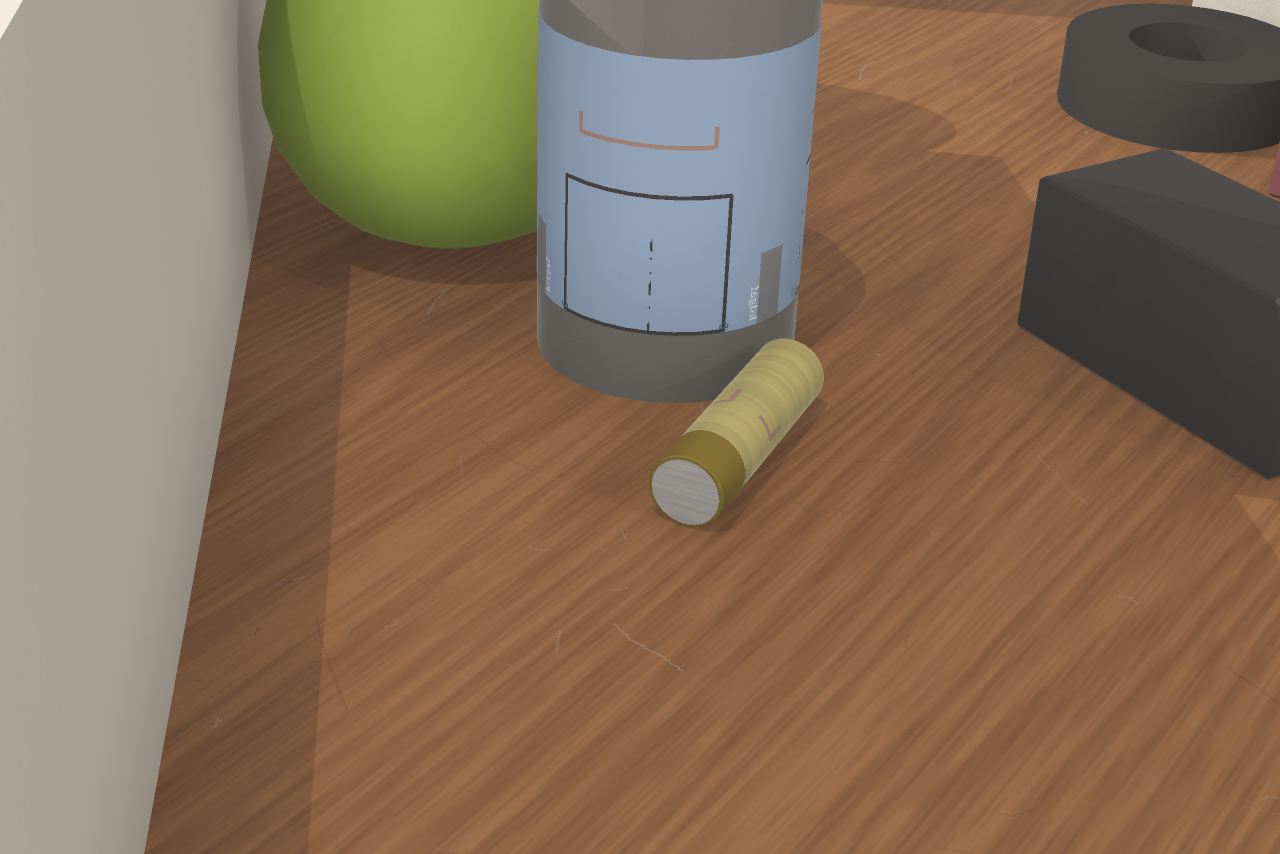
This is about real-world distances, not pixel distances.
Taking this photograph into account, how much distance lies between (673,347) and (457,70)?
7.2cm

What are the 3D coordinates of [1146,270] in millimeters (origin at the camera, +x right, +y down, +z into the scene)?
(98, -30, 360)

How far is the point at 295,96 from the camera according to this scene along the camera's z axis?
385mm

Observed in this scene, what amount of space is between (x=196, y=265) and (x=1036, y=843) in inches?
6.70

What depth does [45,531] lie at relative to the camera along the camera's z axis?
0.197 meters

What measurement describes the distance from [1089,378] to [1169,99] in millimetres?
136

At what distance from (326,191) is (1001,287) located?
0.493 feet

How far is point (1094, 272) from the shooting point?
37.3cm

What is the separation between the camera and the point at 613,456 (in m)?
0.347

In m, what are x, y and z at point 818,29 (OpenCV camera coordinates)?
(0.033, -0.074, 0.345)

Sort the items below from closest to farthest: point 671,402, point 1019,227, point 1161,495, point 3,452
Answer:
point 3,452 < point 1161,495 < point 671,402 < point 1019,227

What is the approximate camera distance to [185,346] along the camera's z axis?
12.06 inches

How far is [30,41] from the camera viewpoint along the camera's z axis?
0.195 meters

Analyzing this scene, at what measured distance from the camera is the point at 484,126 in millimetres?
378

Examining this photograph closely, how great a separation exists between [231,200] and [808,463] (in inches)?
5.14

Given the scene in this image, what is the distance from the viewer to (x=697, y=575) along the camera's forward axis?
0.315 m

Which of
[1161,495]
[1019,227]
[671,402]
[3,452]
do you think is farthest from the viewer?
[1019,227]

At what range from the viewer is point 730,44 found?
0.329 metres

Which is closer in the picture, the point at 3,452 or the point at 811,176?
the point at 3,452

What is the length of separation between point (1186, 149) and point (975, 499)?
0.627 feet

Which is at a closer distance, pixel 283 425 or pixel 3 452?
pixel 3 452

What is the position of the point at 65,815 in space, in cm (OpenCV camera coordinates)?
(-6.3, 4.3, 20.3)

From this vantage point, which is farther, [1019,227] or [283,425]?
[1019,227]
